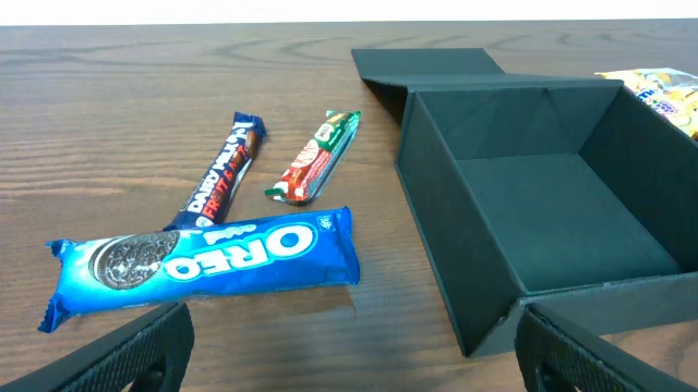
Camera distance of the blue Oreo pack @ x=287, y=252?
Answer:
22.1 centimeters
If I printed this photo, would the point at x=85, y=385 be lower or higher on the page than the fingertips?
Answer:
lower
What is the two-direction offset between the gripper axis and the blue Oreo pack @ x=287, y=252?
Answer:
4.0 centimeters to the left / 5.6 centimeters down
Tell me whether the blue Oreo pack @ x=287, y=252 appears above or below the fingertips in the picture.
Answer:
above
